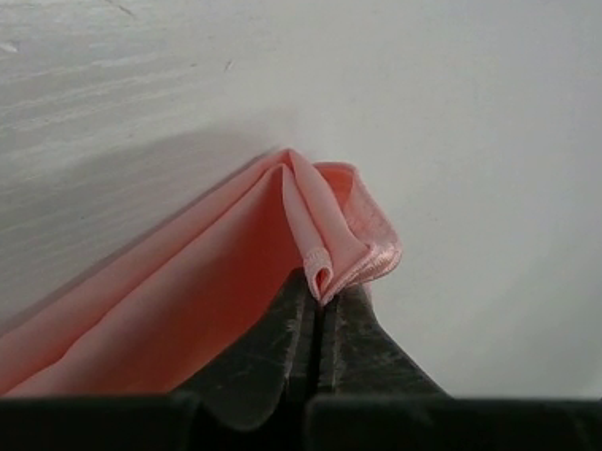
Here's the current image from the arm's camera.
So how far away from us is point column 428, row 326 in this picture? 24.6 centimetres
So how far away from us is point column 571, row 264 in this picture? 34.2 centimetres
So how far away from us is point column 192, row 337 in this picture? 16.1 centimetres
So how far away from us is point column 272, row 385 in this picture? 8.2 centimetres
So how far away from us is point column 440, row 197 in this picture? 23.5 centimetres
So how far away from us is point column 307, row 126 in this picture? 18.0 centimetres
